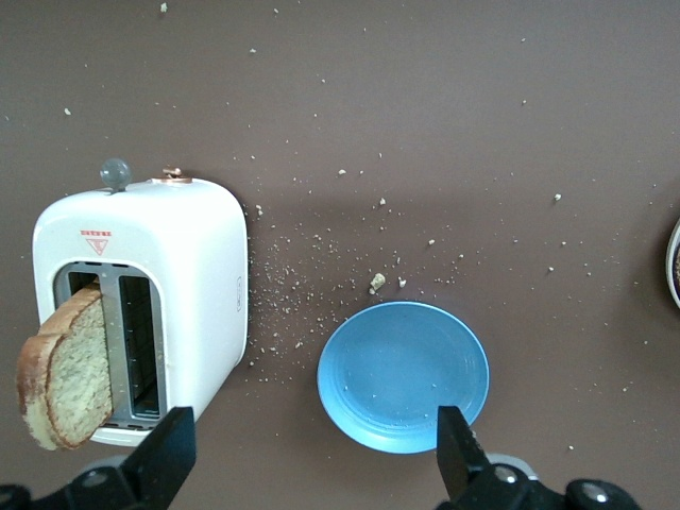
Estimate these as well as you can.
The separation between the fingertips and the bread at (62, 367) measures 8.8 inches.
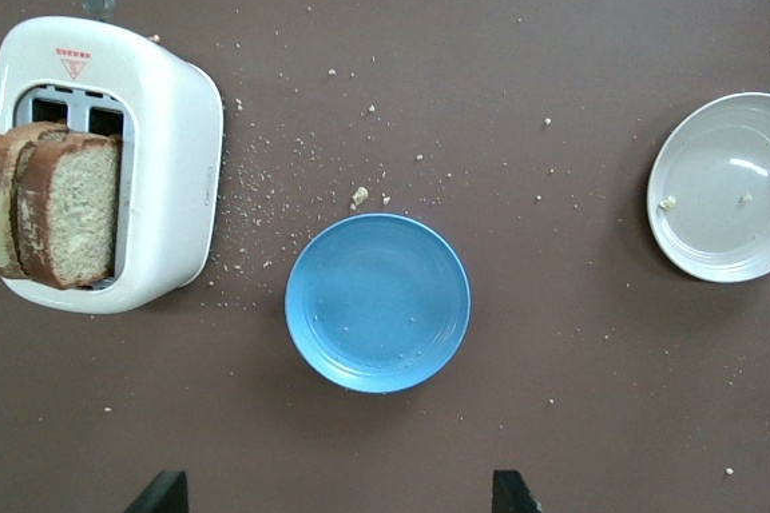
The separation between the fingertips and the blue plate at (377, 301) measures 16.3 inches.
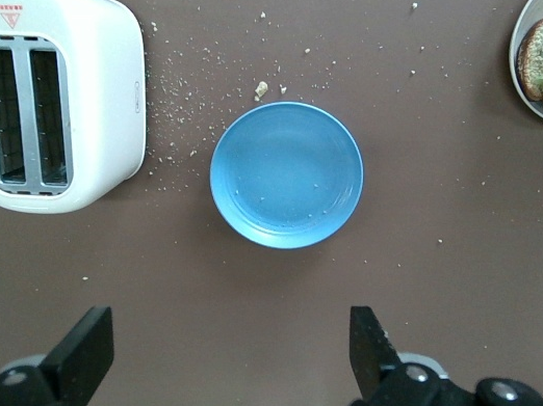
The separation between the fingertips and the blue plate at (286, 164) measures 15.0 inches.
